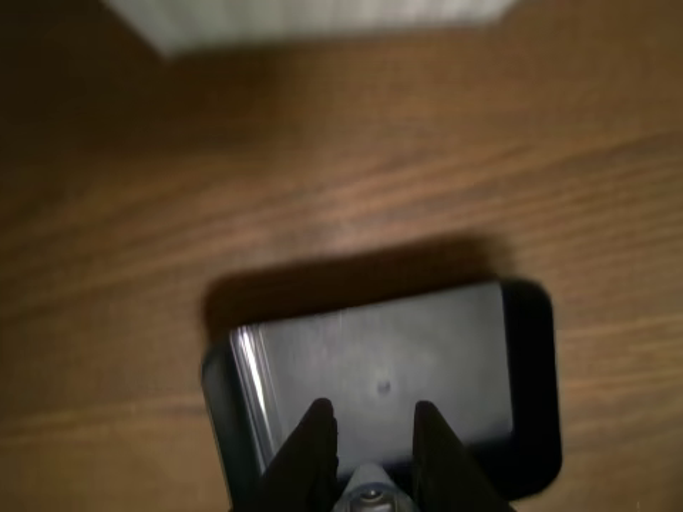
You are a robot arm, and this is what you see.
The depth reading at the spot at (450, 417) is 29cm.
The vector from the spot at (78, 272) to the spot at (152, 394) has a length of 8cm.
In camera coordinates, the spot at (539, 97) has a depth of 27cm.
